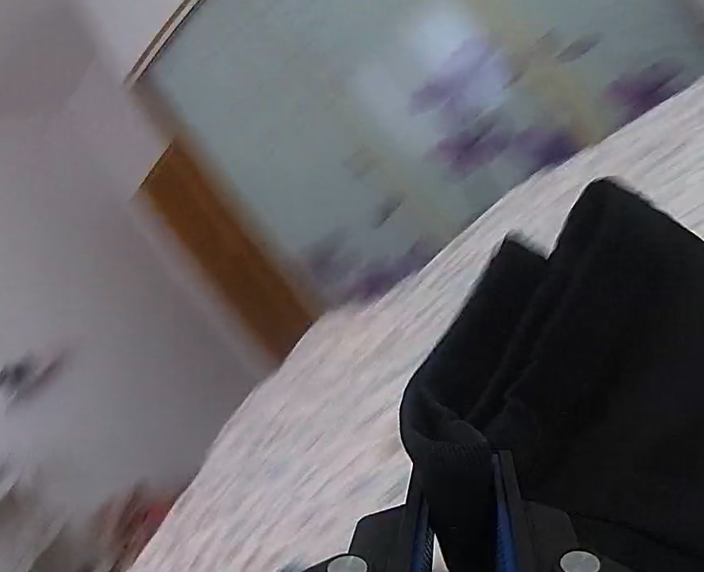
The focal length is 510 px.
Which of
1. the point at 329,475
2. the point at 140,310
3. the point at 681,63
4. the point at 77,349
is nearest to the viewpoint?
the point at 329,475

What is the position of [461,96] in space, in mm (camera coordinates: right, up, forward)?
(441, 839, 2072)

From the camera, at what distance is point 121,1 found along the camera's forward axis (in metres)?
2.520

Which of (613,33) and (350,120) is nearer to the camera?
(613,33)

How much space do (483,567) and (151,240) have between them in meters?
3.930

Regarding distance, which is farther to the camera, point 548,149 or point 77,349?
point 77,349

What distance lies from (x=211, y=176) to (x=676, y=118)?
2.378m

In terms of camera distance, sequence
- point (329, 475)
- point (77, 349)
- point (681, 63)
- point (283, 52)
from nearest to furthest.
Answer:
point (329, 475) → point (681, 63) → point (283, 52) → point (77, 349)

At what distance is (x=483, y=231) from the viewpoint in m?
1.233

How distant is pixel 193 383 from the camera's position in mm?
3273

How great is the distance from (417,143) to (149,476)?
7.558 feet

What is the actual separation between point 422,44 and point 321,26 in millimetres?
499

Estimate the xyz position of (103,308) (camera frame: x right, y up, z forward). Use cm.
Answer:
(-165.1, -10.2, 304.8)

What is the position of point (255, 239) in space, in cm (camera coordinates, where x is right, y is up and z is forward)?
(-53.7, 25.8, 275.3)

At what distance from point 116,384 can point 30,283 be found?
0.849m

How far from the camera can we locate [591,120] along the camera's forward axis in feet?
6.192

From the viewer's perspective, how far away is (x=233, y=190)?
2.691 m

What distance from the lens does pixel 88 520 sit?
2.202m

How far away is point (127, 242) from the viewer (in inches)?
137.10

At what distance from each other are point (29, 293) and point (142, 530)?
5.147 ft

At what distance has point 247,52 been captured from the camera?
7.722 feet

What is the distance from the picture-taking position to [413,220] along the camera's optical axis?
7.755ft

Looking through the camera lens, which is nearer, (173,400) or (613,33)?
(613,33)
